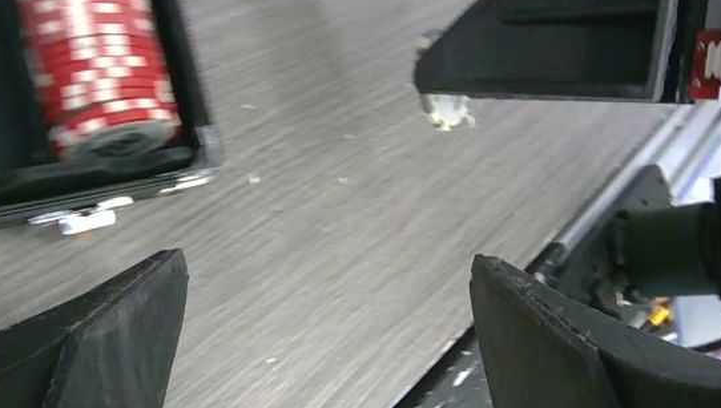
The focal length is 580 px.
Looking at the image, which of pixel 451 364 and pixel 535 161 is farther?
pixel 535 161

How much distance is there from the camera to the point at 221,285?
0.23 m

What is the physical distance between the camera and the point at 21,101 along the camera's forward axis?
18.1cm

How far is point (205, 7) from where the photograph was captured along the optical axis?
0.822ft

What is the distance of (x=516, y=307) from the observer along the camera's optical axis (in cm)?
11.3

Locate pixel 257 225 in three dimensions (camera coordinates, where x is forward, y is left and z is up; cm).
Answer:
(24.9, 4.5, -0.9)

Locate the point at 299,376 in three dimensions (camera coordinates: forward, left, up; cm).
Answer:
(25.0, 2.7, -7.5)

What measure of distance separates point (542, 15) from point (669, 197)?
381 millimetres

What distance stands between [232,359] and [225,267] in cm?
3.7

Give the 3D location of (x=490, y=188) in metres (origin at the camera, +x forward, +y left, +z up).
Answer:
(0.357, -0.079, 0.010)

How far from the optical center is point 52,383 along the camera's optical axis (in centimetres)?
7.8

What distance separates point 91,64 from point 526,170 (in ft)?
0.94

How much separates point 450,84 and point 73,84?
120mm

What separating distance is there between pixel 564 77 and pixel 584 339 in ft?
0.36

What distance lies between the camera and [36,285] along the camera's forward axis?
0.625 feet

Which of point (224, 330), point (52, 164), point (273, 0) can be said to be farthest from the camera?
point (273, 0)

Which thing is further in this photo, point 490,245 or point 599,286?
point 599,286

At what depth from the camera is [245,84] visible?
0.844 feet

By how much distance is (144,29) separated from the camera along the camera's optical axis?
18.4cm

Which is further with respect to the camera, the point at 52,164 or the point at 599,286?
the point at 599,286

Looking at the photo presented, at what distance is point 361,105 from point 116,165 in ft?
0.49

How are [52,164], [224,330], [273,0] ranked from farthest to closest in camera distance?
1. [273,0]
2. [224,330]
3. [52,164]

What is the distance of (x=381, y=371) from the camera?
0.28 m
